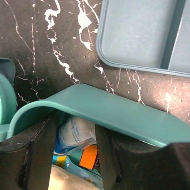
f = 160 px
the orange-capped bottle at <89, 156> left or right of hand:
Right
